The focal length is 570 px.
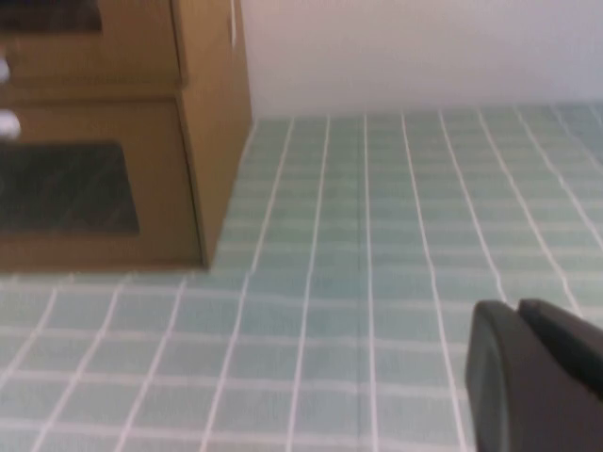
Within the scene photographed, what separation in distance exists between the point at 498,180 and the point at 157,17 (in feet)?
1.171

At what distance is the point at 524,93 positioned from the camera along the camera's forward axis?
2.404 feet

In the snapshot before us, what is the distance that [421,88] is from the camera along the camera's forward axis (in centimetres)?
73.0

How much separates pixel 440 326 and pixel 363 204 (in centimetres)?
18.1

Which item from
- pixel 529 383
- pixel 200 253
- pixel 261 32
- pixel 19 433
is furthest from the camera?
pixel 261 32

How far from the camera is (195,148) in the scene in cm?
42.6

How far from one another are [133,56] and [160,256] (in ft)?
0.512

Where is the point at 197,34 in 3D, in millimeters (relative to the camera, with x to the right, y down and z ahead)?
(-74, -152, 438)

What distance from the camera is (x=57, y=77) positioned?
1.308ft

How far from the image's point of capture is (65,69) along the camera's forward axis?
0.396 m

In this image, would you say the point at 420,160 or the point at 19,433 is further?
the point at 420,160

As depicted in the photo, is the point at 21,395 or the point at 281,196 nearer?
the point at 21,395

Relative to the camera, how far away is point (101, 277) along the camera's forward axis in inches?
18.18

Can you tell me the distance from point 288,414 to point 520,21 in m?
0.578

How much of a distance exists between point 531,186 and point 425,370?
10.89 inches

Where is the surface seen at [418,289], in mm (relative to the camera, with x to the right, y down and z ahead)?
(92, 42, 420)

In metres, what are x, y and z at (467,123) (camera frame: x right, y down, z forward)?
(0.212, -0.133, 0.698)

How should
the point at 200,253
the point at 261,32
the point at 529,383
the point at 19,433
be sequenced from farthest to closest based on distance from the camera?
the point at 261,32
the point at 200,253
the point at 19,433
the point at 529,383

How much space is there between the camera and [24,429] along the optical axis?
0.331 m

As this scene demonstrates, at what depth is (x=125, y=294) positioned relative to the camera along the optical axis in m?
0.440

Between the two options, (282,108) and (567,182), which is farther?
(282,108)

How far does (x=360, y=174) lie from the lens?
0.595 metres

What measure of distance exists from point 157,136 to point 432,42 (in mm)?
429
